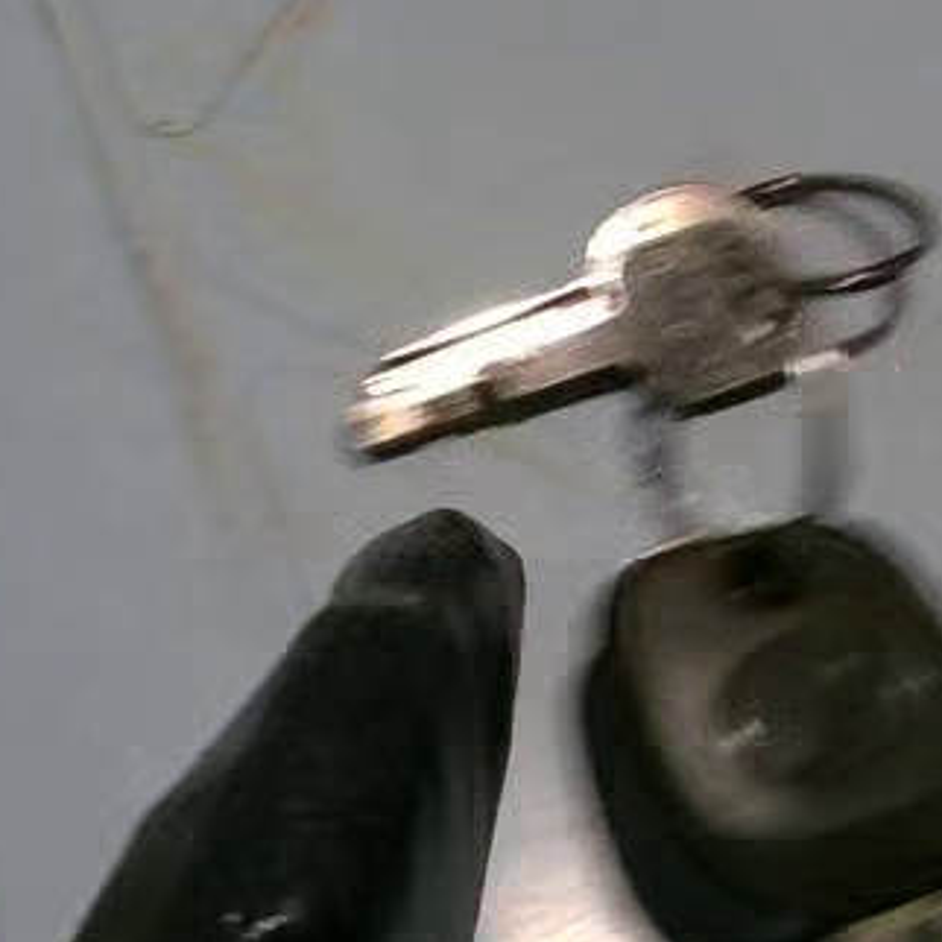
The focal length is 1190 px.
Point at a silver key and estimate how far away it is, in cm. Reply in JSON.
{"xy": [677, 305], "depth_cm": 13.1}
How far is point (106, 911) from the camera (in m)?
0.061
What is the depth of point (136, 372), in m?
0.118
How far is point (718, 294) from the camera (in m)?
0.131
